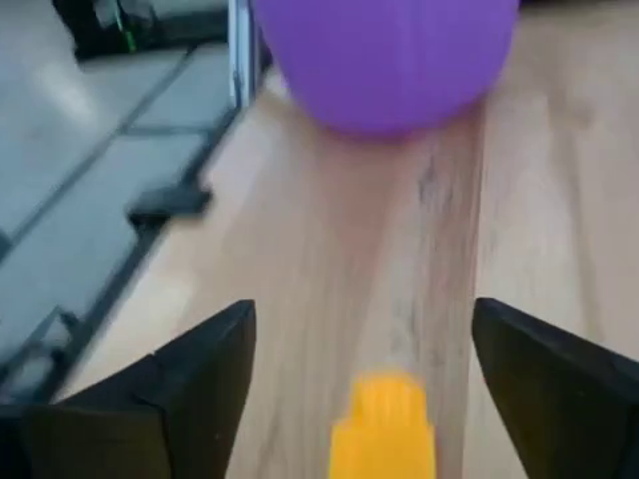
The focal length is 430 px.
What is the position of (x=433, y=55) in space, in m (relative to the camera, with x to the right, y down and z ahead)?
(0.059, -0.096, 0.224)

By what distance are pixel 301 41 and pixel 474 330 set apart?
185 millimetres

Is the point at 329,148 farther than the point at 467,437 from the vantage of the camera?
Yes

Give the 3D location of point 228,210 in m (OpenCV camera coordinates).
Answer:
(-0.057, -0.018, 0.270)

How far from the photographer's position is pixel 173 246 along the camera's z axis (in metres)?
0.259

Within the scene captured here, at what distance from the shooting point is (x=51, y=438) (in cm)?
3.8

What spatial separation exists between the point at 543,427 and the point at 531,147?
0.204 metres

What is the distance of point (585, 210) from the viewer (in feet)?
0.672

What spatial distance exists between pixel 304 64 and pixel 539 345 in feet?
0.690

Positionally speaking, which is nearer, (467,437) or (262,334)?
(467,437)

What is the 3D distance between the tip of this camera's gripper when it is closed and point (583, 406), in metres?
0.053

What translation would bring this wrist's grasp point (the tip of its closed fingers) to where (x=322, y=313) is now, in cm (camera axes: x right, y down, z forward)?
(-0.9, 1.5, 9.3)

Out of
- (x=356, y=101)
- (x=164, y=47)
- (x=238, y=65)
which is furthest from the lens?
(x=164, y=47)

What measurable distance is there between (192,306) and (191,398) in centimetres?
16.4

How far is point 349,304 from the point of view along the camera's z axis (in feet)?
0.661

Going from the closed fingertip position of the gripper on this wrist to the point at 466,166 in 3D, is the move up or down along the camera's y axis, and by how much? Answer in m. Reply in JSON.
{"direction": "up", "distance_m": 0.061}

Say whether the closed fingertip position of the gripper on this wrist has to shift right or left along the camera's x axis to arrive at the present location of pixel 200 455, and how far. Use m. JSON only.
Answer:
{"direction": "left", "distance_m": 0.031}

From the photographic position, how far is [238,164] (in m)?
0.301

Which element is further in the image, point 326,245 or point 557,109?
point 557,109

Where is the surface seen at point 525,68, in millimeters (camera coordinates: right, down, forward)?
(143, -119, 298)

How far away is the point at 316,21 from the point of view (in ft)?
0.702

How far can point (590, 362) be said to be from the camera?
6.8cm

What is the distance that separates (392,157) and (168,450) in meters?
0.231

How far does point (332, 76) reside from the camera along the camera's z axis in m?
0.240

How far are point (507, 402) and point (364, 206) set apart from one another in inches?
6.45

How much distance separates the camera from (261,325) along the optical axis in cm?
20.5

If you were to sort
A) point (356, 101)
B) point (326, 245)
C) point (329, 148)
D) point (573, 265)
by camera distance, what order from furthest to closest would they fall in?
point (329, 148) → point (356, 101) → point (326, 245) → point (573, 265)
